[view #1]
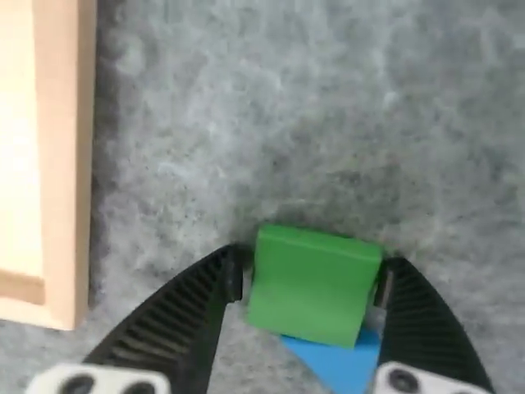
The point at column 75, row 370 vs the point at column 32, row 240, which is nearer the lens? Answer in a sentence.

That's the point at column 75, row 370.

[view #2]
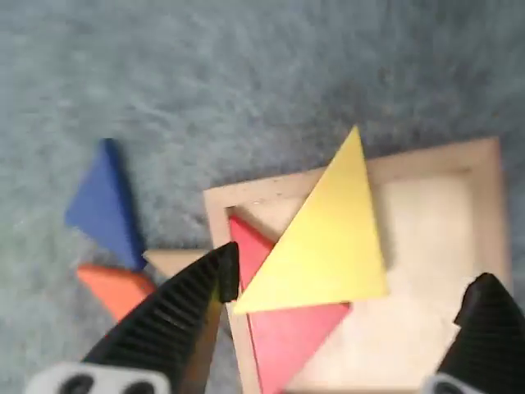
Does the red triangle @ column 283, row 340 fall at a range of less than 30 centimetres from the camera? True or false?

True.

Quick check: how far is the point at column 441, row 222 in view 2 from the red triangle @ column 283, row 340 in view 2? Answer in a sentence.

They're about 8.8 centimetres apart.

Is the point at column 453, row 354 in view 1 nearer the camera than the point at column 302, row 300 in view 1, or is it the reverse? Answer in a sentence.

The point at column 453, row 354 in view 1 is the nearer one.

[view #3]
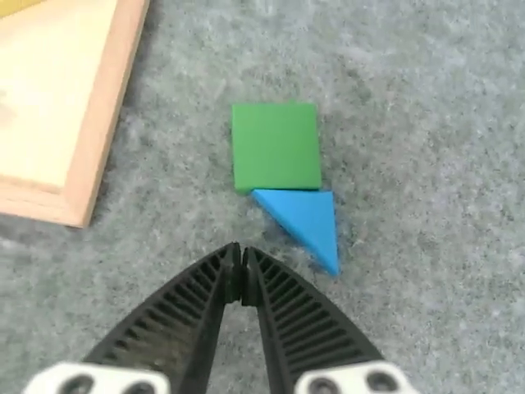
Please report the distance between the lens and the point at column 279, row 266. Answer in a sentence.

Its depth is about 11.7 centimetres.

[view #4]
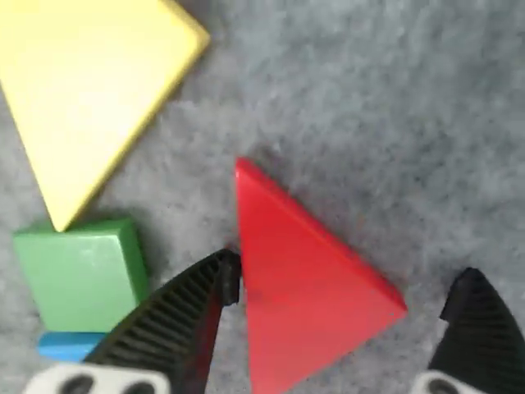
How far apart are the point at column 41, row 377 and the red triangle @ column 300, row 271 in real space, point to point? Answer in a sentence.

They're about 6.2 centimetres apart.

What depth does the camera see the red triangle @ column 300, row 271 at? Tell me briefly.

About 10.1 centimetres.

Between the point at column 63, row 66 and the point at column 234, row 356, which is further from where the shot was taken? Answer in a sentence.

The point at column 234, row 356 is further.

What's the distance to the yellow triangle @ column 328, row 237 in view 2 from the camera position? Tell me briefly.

About 15.6 centimetres from the camera.

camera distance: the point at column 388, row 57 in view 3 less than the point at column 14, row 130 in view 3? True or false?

False.

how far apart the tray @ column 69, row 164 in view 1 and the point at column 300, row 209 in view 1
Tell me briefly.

Roughly 6.4 centimetres.

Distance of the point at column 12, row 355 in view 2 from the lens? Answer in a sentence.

The point at column 12, row 355 in view 2 sits about 22.4 centimetres away.

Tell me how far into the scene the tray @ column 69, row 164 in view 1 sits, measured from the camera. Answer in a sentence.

The tray @ column 69, row 164 in view 1 sits about 9.6 centimetres away.

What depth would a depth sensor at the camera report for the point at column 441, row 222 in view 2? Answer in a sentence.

It's roughly 15.4 centimetres from the lens.

